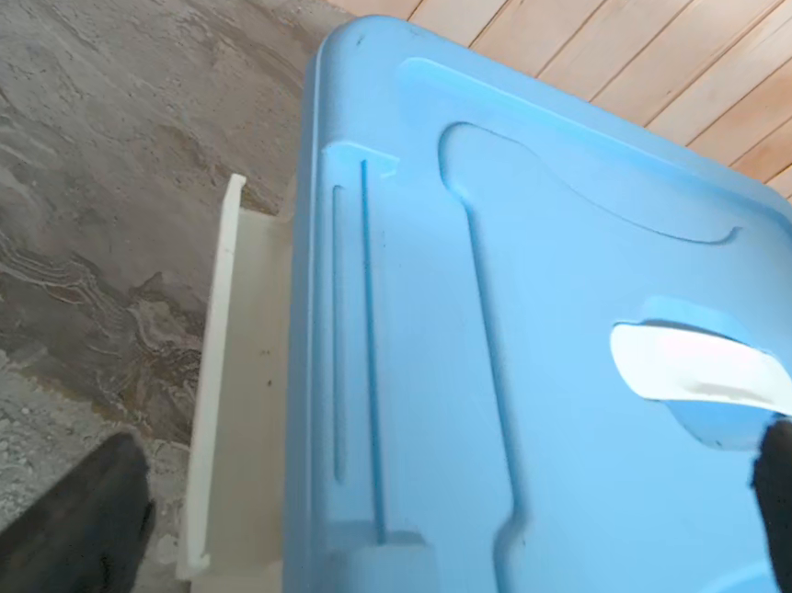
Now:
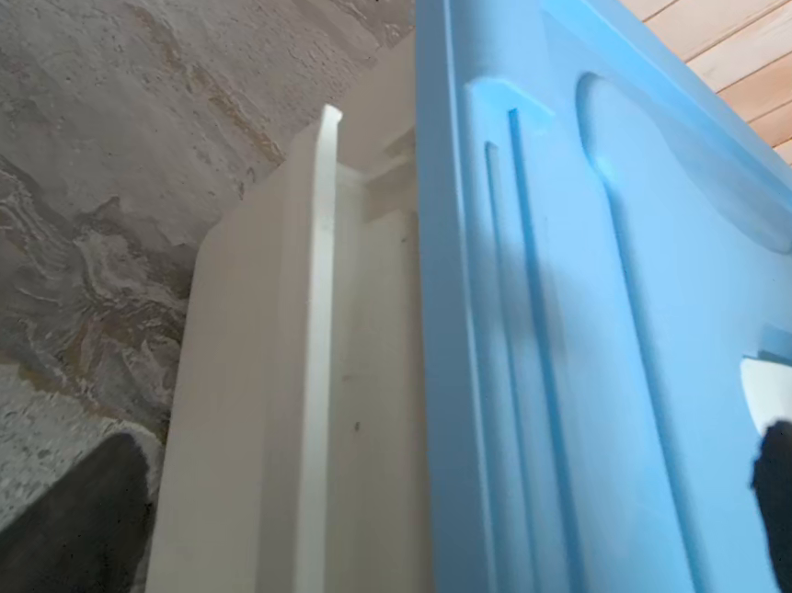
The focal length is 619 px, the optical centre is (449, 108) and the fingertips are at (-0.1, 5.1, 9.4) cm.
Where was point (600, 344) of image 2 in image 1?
[428, 315]
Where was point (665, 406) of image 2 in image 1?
[500, 358]
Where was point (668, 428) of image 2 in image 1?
[500, 374]
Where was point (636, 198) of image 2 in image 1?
[493, 210]
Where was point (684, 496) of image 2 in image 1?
[509, 418]
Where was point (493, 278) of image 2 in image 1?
[329, 275]
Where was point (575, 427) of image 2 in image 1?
[386, 370]
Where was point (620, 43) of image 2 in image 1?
[496, 94]
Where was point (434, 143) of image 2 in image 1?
[302, 191]
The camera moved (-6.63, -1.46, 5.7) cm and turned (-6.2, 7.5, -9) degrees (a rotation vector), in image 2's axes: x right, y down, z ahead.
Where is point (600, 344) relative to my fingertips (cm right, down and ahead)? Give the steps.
Match in image 1: (428, 315)
Lens distortion: small
Without the rotation = (428, 315) rotated by (6.2, -7.5, 9) degrees = (321, 234)
Shift in x = 321 - 600 = -279 px
Pixels from centre = 321 - 449 = -128 px
Depth = (focal length · move right - pixels from centre · move ahead) / shift = (619 · (-6.63) - (-128) · 5.7) / (-279) = (-4103.97 - (-729.6)) / (-279) = -3374.37 / (-279) = 12.1 cm
Right of the camera ≈ 3.0 cm
Down from the camera ≈ 4.3 cm
Offset = (right, down, depth) - fingertips = (3.0, 4.3, 12.1) - (-0.1, 5.1, 9.4) = (3.1, -0.8, 2.7) cm
Between the fingers? no
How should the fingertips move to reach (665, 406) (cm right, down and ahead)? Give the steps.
Match in image 1: (500, 358)
Lens distortion: small
Without the rotation = (500, 358) rotated by (6.2, -7.5, 9) degrees = (385, 282)
Shift in x = 385 - 665 = -280 px
Pixels from centre = 385 - 449 = -64 px
Depth = (focal length · move right - pixels from centre · move ahead) / shift = (619 · (-6.63) - (-64) · 5.7) / (-280) = (-4103.97 - (-364.8)) / (-280) = -3739.17 / (-280) = 13.4 cm
Right of the camera ≈ 4.7 cm
Down from the camera ≈ 6.1 cm
Offset = (right, down, depth) - fingertips = (4.7, 6.1, 13.4) - (-0.1, 5.1, 9.4) = (4.8, 1.0, 4.0) cm
Between the fingers? no
